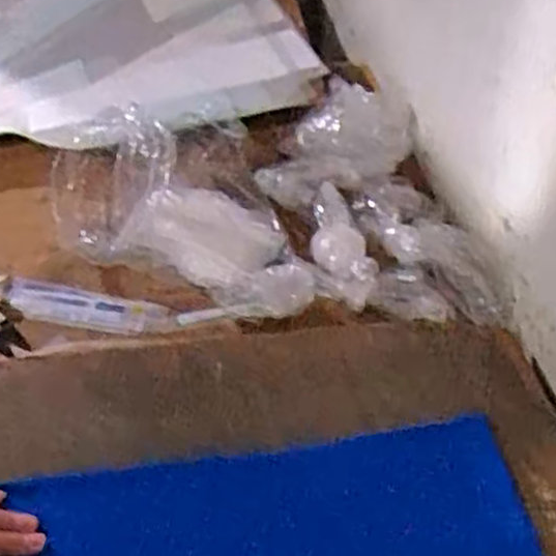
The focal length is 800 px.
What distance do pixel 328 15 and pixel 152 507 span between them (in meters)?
0.91

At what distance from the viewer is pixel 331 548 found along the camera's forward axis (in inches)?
23.83

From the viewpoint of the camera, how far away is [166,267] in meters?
0.82

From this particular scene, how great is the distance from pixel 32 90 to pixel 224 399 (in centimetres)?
47.2

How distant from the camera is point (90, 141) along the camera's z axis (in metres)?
0.88

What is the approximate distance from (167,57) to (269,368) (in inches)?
17.34

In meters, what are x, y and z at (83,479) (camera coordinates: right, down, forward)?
(-0.152, 0.157, 0.624)

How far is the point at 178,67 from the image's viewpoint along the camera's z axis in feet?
3.10

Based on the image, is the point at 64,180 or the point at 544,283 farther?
the point at 64,180

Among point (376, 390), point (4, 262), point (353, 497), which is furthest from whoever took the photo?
point (4, 262)

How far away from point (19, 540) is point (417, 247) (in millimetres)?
456

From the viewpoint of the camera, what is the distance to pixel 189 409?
676mm

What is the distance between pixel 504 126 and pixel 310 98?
26.7 cm

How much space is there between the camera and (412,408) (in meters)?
0.70

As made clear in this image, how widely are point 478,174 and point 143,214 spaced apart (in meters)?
0.35

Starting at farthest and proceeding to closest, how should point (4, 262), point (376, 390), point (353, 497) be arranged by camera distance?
point (4, 262) → point (376, 390) → point (353, 497)

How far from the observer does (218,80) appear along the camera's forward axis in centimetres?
95.1

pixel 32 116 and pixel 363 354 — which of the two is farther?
pixel 32 116

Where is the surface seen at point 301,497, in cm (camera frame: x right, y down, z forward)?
(1.8, 17.1, 62.9)

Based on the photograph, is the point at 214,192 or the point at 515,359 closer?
the point at 515,359

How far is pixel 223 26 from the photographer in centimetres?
107.2

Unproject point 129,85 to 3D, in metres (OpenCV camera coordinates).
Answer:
(-0.169, -0.219, 0.909)

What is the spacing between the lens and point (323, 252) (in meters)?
0.79
